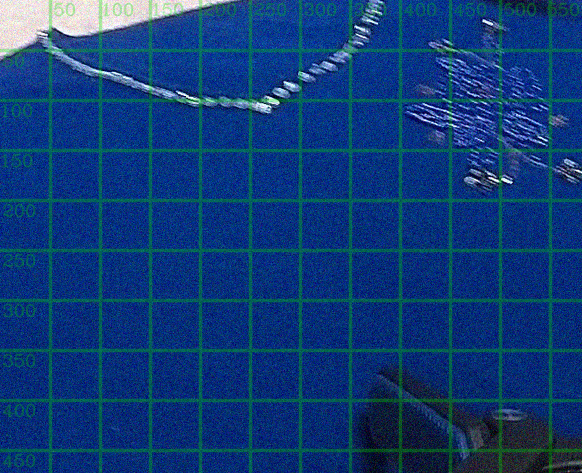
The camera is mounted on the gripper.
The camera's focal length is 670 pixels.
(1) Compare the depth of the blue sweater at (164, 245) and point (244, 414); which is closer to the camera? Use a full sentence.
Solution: Comparing the blue sweater at (164, 245) with point (244, 414), the nearer to the camera is point (244, 414).
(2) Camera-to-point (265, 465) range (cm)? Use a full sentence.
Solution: Measured from the camera, point (265, 465) is 16.7 cm away.
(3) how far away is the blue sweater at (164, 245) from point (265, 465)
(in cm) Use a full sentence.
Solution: The segment joining point (265, 465) and the blue sweater at (164, 245) has a length of 9.2 cm.
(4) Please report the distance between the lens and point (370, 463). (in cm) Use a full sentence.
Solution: Measured from the camera, point (370, 463) is 16.5 cm away.
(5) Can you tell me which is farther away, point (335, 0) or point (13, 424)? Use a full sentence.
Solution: When point (335, 0) and point (13, 424) are compared by camera distance, the farther is point (335, 0).
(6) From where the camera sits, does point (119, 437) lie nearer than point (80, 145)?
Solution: Yes.
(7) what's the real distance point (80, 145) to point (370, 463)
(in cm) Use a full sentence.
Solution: distance from point (80, 145) to point (370, 463) is roughly 18.8 cm
